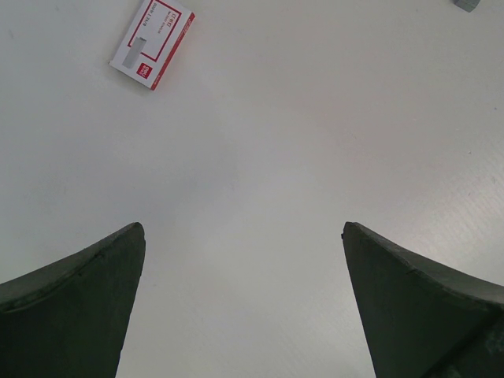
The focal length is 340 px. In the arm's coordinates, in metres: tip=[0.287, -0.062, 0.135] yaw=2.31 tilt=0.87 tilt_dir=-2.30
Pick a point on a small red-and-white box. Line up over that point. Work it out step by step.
Small red-and-white box: at (163, 20)
Where the gripper would land: (263, 209)
Error right in the image ≈ -0.077 m
Error up in the image ≈ 0.150 m
Image right, in the arm's axes = (cos(yaw), sin(yaw)) = (cos(2.31), sin(2.31)) = (-0.674, 0.739)
Image up, in the arm's axes = (-sin(yaw), cos(yaw)) = (-0.739, -0.674)
Move = error right * image right + error up * image up = -0.077 * (-0.674, 0.739) + 0.150 * (-0.739, -0.674) = (-0.059, -0.158) m
Target = tip + move = (0.287, -0.062) + (-0.059, -0.158) = (0.228, -0.220) m
Distance to move = sqrt((-0.059)^2 + (-0.158)^2) = 0.169 m
Lined up before the move (within 0.02 m)? 0.169 >= 0.02, so no
